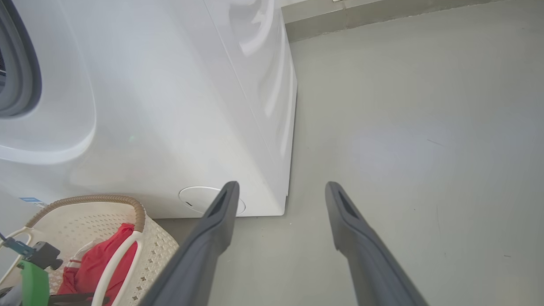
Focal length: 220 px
what is distance of pixel (322, 209) to the camera
(a) 178.9 cm (b) 106.4 cm (c) 63.3 cm (d) 37.6 cm
(d)
Camera distance of pixel (130, 34)?
(a) 15.3 cm (b) 7.1 cm
(a)
What is the distance between the camera and pixel (450, 180)?
(a) 63.5 cm (b) 34.0 cm
(b)
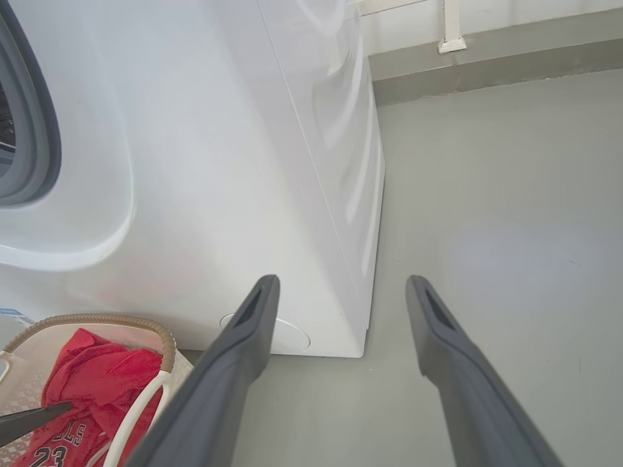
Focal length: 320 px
what is distance of pixel (46, 24) to the camera
(a) 9.6 cm (b) 33.0 cm (c) 5.2 cm (d) 17.8 cm
(d)
Camera distance of pixel (221, 141)?
(a) 79.3 cm (b) 18.8 cm (c) 38.6 cm
(b)
What is the distance between the camera and pixel (598, 279)?
(a) 21.9 cm (b) 37.0 cm
(b)
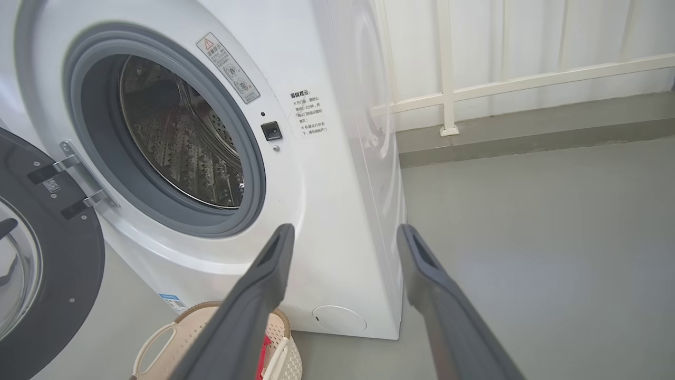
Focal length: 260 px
what is distance of pixel (415, 15) to the camera
(a) 297.8 cm (b) 86.6 cm (c) 160.6 cm (d) 552.1 cm
(b)
Camera distance of pixel (300, 292)?
(a) 140.3 cm (b) 81.3 cm (c) 47.1 cm (d) 242.0 cm
(c)
What is the distance between the camera and pixel (529, 34)?
(a) 622.3 cm (b) 83.8 cm (c) 319.0 cm (d) 163.5 cm
(b)
